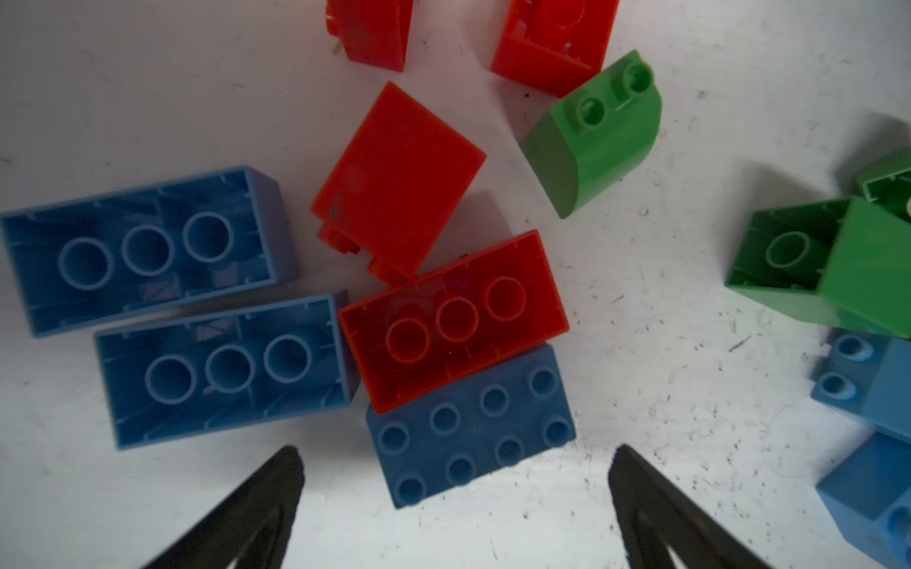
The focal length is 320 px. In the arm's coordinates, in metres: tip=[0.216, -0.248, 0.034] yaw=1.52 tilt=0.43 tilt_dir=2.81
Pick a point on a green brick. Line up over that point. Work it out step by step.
Green brick: pixel (593, 137)
Where the gripper would land: (449, 452)
Error right in the picture ≈ 0.042 m
Error up in the picture ≈ 0.088 m
Picture right, in the arm's axes = (cos(yaw), sin(yaw)) = (cos(1.52), sin(1.52)) = (0.051, 0.999)
Picture up, in the arm's axes = (-sin(yaw), cos(yaw)) = (-0.999, 0.051)
Move = error right * picture right + error up * picture up = 0.042 * (0.051, 0.999) + 0.088 * (-0.999, 0.051) = (-0.086, 0.046) m
Goal = tip + move = (0.216, -0.248) + (-0.086, 0.046) = (0.130, -0.202) m
Length of the move = sqrt((-0.086)^2 + 0.046^2) = 0.098 m
Lined up already (within 0.02 m)? 0.098 >= 0.02, so no
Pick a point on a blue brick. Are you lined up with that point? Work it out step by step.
Blue brick: pixel (498, 416)
Where the gripper would land: (449, 452)
Error right in the picture ≈ 0.016 m
Error up in the picture ≈ 0.009 m
Picture right, in the arm's axes = (cos(yaw), sin(yaw)) = (cos(1.52), sin(1.52)) = (0.051, 0.999)
Picture up, in the arm's axes = (-sin(yaw), cos(yaw)) = (-0.999, 0.051)
Move = error right * picture right + error up * picture up = 0.016 * (0.051, 0.999) + 0.009 * (-0.999, 0.051) = (-0.008, 0.016) m
Goal = tip + move = (0.216, -0.248) + (-0.008, 0.016) = (0.208, -0.232) m
Length of the move = sqrt((-0.008)^2 + 0.016^2) = 0.018 m
Lined up (within 0.02 m)? 0.018 < 0.02, so yes
